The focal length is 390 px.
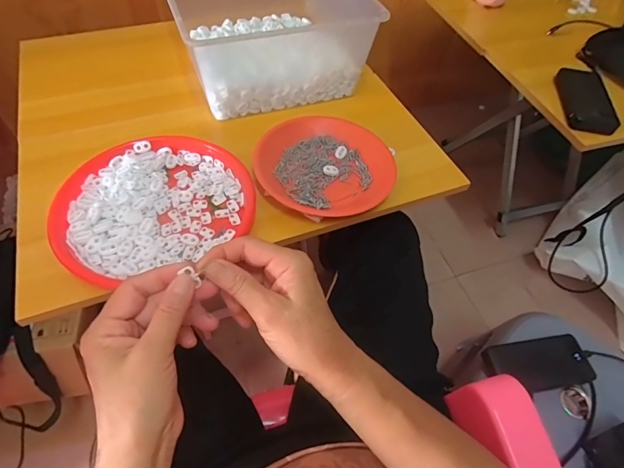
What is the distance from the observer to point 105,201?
47.7cm

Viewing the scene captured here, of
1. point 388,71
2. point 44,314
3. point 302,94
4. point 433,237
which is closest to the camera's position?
point 44,314

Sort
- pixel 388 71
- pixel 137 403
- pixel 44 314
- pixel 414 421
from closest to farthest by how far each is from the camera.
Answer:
1. pixel 137 403
2. pixel 414 421
3. pixel 44 314
4. pixel 388 71

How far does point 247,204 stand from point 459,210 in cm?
86.2

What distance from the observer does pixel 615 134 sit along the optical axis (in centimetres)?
64.1

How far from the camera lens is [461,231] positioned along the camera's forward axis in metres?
1.128

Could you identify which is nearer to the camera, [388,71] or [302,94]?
[302,94]

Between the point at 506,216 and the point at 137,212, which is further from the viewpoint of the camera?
the point at 506,216

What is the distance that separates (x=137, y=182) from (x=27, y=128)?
221 millimetres

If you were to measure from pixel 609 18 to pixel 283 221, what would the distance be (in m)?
1.099

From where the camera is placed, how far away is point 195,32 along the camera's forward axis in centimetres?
68.6

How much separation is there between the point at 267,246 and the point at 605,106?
2.140ft

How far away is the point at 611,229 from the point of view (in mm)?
962

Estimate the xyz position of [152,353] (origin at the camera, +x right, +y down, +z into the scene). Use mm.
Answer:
(-104, 77, 251)

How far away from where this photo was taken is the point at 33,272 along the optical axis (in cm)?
44.3

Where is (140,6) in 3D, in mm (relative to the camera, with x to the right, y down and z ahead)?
(-379, -501, 842)

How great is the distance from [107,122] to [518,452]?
2.285 ft

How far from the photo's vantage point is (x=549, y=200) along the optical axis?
119.9 centimetres

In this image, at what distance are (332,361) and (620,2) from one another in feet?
4.093

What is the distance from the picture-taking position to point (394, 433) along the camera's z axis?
0.305 meters

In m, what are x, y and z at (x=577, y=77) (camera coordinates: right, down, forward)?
(0.451, -0.268, 0.668)

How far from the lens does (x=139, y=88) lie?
661 millimetres

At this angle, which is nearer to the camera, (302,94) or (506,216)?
(302,94)
